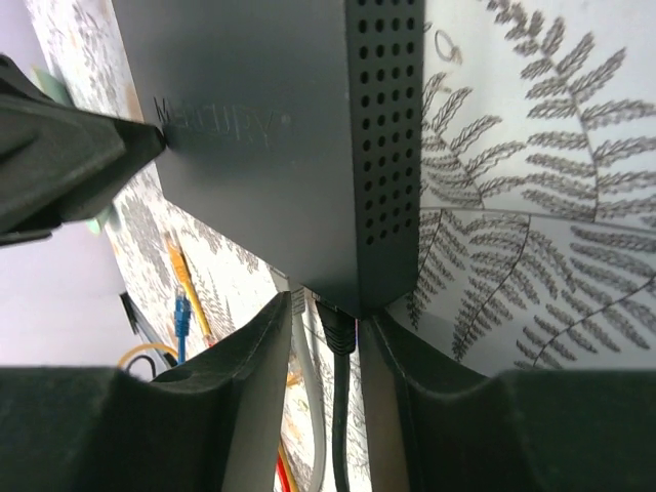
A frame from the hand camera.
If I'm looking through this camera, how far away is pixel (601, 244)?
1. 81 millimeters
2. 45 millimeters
1
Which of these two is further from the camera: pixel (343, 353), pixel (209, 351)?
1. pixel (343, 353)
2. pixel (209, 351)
1
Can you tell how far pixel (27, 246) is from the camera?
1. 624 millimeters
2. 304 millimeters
1
